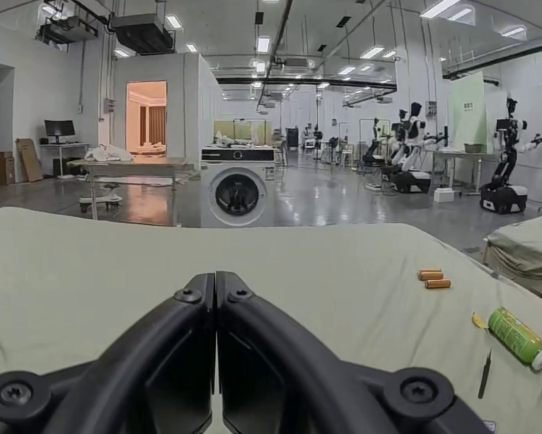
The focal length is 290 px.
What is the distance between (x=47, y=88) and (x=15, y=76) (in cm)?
103.0

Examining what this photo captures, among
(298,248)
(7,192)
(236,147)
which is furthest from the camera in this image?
(7,192)

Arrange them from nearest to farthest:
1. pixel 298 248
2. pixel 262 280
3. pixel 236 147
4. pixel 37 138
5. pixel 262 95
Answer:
pixel 262 280 → pixel 298 248 → pixel 236 147 → pixel 37 138 → pixel 262 95

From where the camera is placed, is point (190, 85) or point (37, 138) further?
point (190, 85)

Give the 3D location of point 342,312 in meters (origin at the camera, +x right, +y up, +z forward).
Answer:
(0.164, -0.220, 0.632)

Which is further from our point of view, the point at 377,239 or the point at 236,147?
the point at 236,147

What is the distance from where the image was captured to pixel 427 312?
1.967ft

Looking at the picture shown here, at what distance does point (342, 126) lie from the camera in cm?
856.2

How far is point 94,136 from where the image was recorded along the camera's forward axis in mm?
5793

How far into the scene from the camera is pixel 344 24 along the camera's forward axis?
8.27m

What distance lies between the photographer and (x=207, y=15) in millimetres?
7689

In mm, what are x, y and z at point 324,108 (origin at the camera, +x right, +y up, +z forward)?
(1745, 3310, 8454)

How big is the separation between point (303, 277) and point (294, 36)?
9947 mm

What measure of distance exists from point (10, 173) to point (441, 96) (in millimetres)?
9974

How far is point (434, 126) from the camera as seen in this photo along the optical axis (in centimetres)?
644.0

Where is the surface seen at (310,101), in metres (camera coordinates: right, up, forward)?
(1.310, 3.543, 8.462)

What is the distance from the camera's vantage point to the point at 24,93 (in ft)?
12.60

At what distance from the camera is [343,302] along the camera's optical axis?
67.3 cm

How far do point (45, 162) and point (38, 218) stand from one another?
552.2 cm

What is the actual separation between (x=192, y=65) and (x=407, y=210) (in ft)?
19.58

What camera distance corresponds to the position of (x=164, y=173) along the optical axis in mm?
2190

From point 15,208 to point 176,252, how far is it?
3.199 feet

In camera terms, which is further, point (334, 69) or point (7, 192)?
point (334, 69)
